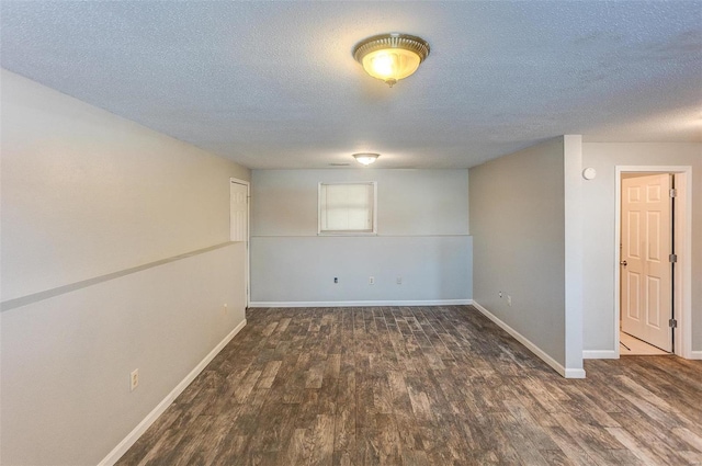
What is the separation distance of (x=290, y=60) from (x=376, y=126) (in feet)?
4.47

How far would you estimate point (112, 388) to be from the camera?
216cm

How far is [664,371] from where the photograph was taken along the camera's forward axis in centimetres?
340

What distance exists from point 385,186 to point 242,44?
453 centimetres

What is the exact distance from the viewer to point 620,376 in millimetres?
3289

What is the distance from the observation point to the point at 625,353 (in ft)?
12.6

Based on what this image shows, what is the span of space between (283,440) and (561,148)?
345 centimetres

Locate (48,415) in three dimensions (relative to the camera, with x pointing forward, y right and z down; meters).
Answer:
(1.70, -1.48, 0.89)

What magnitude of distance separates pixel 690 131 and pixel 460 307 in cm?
362

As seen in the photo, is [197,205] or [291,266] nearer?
[197,205]

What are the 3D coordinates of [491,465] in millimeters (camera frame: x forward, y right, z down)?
(2107, 857, 1414)

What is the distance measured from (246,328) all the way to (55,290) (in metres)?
3.05

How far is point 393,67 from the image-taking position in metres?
1.49

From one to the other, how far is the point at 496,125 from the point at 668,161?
2277 mm

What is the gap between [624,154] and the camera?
12.0 feet

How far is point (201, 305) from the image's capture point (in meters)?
3.47

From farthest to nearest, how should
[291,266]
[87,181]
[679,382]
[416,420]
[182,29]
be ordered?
[291,266] → [679,382] → [416,420] → [87,181] → [182,29]

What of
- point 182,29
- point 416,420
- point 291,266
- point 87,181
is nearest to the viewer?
point 182,29

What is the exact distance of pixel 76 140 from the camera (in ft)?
6.85

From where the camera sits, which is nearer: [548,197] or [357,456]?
[357,456]

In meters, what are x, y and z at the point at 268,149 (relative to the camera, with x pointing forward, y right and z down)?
(3.97, -0.95, -0.96)

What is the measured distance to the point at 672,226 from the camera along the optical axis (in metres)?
3.78

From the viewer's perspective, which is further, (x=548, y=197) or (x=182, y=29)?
(x=548, y=197)
